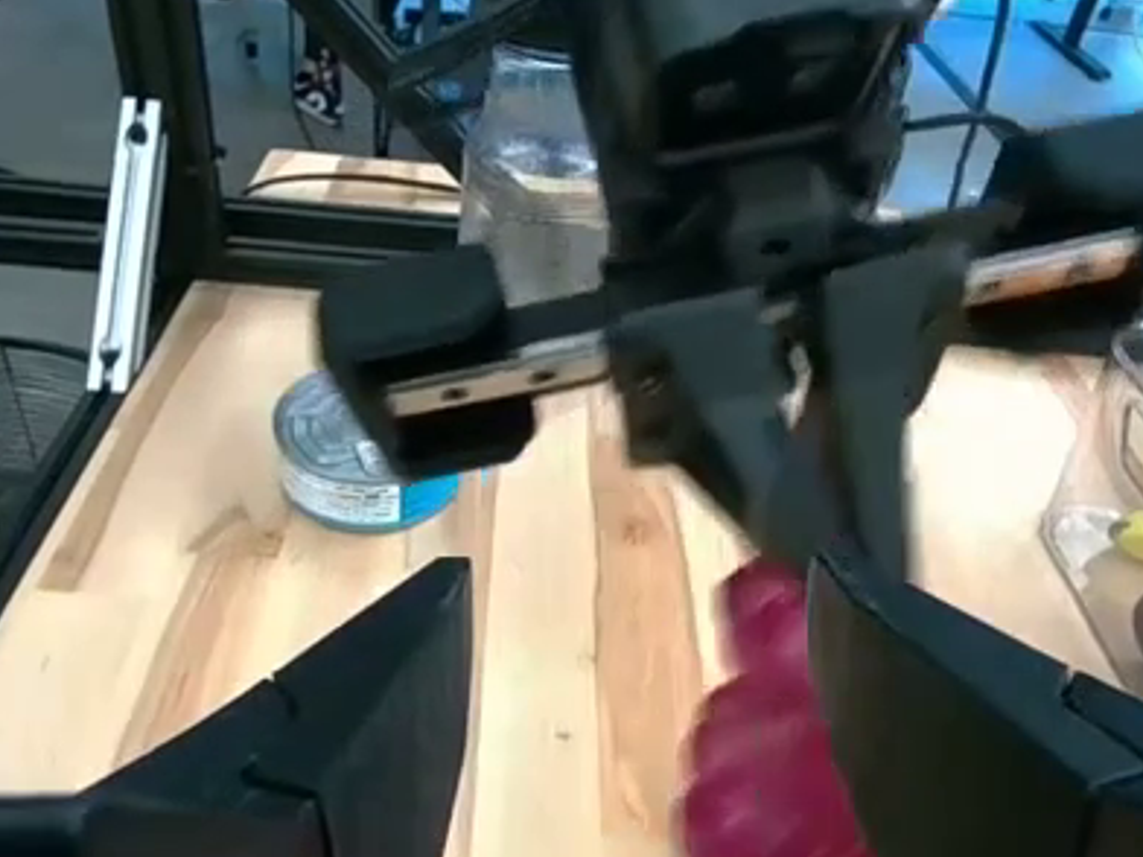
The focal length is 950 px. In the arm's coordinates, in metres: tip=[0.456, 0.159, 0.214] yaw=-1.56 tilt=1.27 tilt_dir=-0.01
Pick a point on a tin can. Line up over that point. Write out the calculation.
Tin can: at (345, 491)
Where the gripper would land: below the image
Gap right in the image: about -0.097 m
Gap up in the image: about 0.230 m
Image right, in the arm's axes = (cos(yaw), sin(yaw)) = (cos(-1.56), sin(-1.56)) = (0.011, -1.000)
Image up, in the arm's axes = (-sin(yaw), cos(yaw)) = (1.000, 0.011)
Move = gap right * image right + gap up * image up = -0.097 * (0.011, -1.000) + 0.230 * (1.000, 0.011) = (0.229, 0.100) m
Goal = tip + move = (0.456, 0.159) + (0.229, 0.100) = (0.685, 0.259) m
Distance to move = sqrt(0.229^2 + 0.100^2) = 0.250 m
Lined up to begin with (within 0.02 m)? 0.250 >= 0.02, so no
